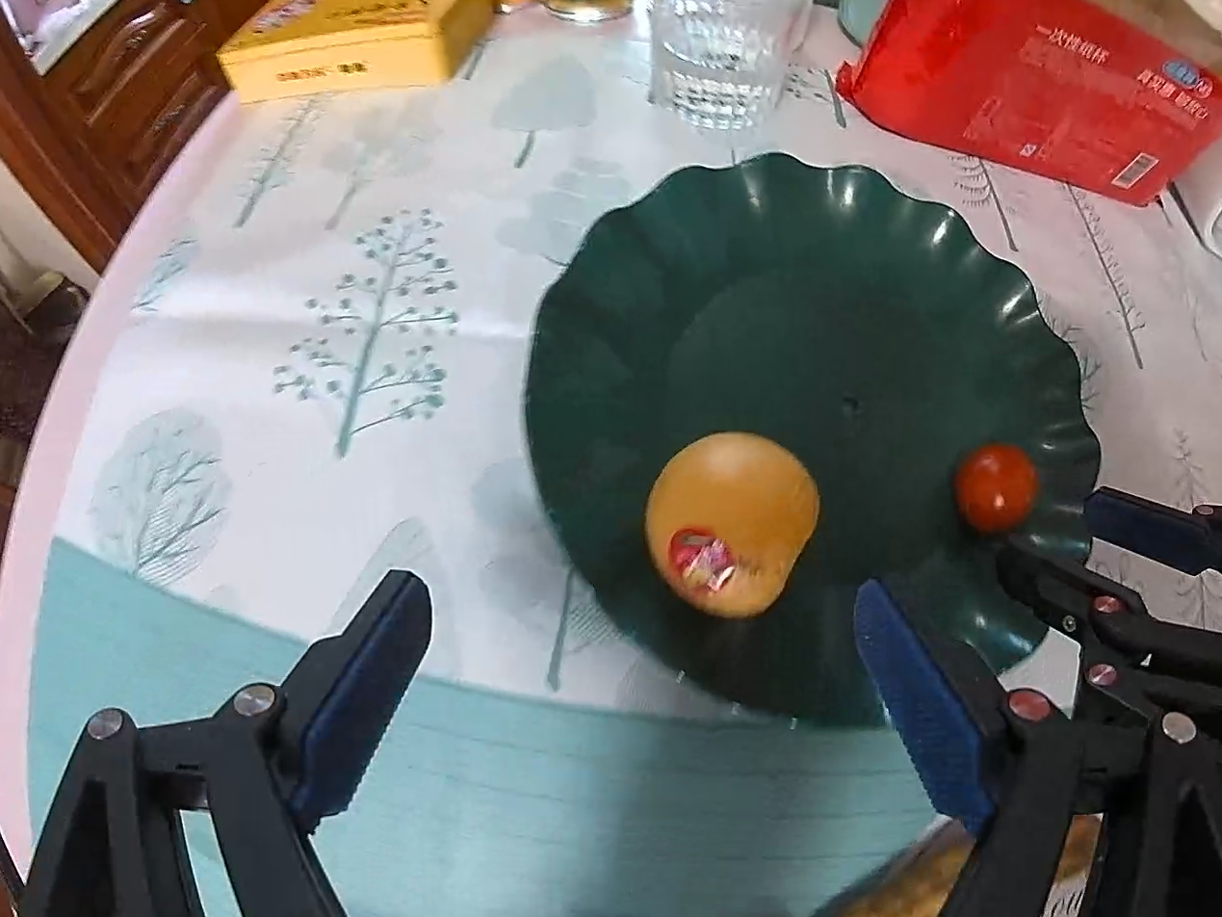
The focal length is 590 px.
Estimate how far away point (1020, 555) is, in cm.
14.8
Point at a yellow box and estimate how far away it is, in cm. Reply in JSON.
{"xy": [396, 26], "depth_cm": 27.5}
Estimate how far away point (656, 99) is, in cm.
30.8
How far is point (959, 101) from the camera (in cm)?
27.0
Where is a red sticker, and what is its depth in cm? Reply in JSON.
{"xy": [706, 565], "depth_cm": 16.2}
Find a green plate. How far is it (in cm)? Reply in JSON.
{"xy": [829, 313], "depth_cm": 24.4}
